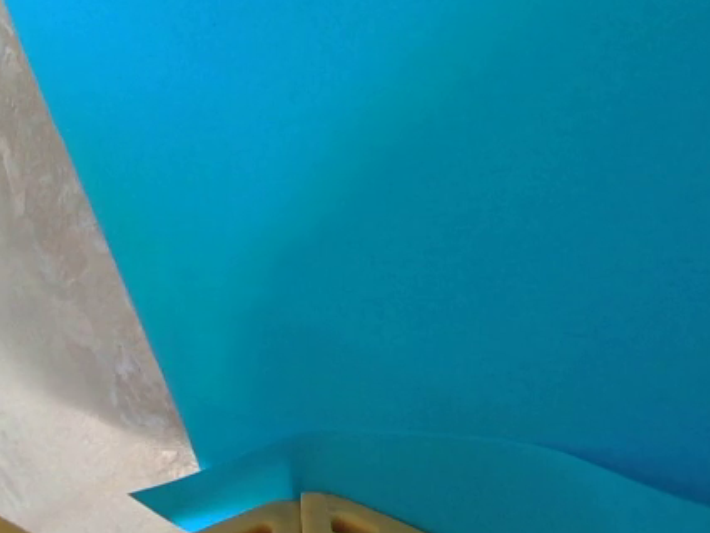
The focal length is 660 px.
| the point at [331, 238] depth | 6.7 centimeters |
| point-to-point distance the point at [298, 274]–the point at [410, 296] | 1.4 centimeters |
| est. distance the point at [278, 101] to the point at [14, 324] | 10.9 centimeters |
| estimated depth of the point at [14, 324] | 14.4 centimeters |
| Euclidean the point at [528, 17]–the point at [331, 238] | 2.8 centimeters |
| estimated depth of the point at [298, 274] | 7.3 centimeters |
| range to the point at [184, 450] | 11.2 centimeters |
